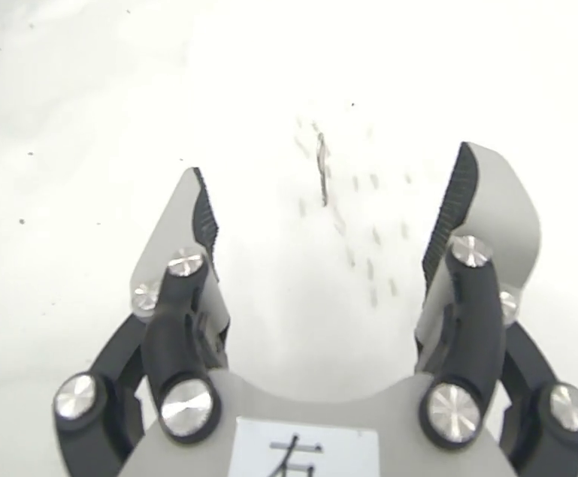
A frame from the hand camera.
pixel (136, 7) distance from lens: 265 millimetres
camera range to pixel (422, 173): 174 millimetres
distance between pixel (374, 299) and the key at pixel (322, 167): 70 millimetres
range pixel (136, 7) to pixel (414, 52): 227 millimetres
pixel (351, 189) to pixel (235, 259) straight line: 67 millimetres
